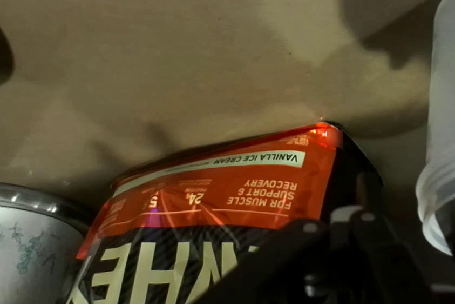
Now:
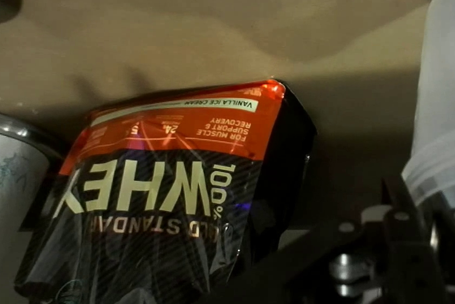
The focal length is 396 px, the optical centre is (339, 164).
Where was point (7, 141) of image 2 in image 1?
[34, 219]
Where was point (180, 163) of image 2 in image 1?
[207, 243]
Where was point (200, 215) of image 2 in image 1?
out of view
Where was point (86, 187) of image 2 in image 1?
[94, 282]
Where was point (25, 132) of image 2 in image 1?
[54, 208]
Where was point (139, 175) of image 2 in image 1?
[157, 263]
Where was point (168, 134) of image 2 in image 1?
[192, 206]
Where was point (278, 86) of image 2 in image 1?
[330, 130]
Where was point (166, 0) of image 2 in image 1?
[176, 30]
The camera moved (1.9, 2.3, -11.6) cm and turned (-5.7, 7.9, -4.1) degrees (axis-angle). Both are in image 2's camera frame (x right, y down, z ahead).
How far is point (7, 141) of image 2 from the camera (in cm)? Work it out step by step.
Same point in image 1: (34, 219)
Lens distortion: small
Corrected for the turn = (34, 219) rotated by (5.7, -7.9, 4.1) degrees = (-64, 157)
Parallax in x = -64 − 7 = -71 px
Pixels from centre = -64 − 339 = -403 px
Depth = (focal length × move right − pixels from centre × move ahead) / parallax = (396 × 1.9 − (-403) × (-11.6)) / (-71) = (752.4 − 4674.8) / (-71) = -3922.4 / (-71) = 55.2 cm
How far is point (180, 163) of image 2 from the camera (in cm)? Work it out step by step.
Same point in image 1: (207, 243)
Lens distortion: small
Corrected for the turn = (207, 243) rotated by (5.7, -7.9, 4.1) degrees = (141, 194)
Parallax in x = 141 − 180 = -39 px
Pixels from centre = 141 − 339 = -198 px
Depth = (focal length × move right − pixels from centre × move ahead) / parallax = (396 × 1.9 − (-198) × (-11.6)) / (-39) = (752.4 − 2296.8) / (-39) = -1544.4 / (-39) = 39.6 cm
